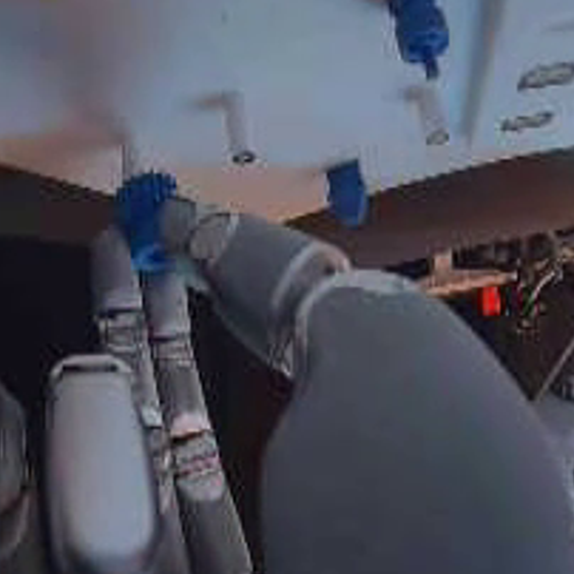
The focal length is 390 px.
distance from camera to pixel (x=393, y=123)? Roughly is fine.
163 millimeters
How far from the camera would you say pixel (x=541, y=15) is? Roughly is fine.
88 millimeters
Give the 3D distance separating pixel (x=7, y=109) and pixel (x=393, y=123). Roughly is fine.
146 millimeters
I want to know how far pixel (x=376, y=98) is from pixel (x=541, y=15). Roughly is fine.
66 millimeters
